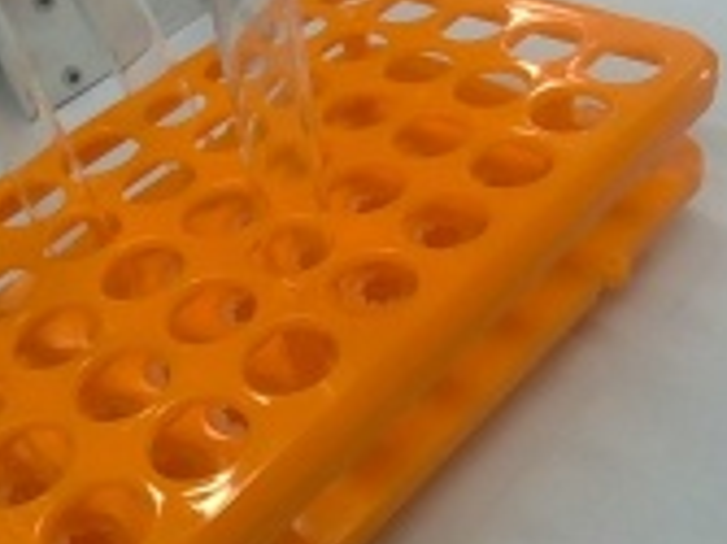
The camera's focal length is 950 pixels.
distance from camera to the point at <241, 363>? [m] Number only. 0.173
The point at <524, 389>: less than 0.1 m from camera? No.
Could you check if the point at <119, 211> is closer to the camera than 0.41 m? Yes.
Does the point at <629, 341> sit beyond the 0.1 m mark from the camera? Yes.
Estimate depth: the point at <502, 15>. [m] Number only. 0.256
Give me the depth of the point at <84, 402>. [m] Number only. 0.174
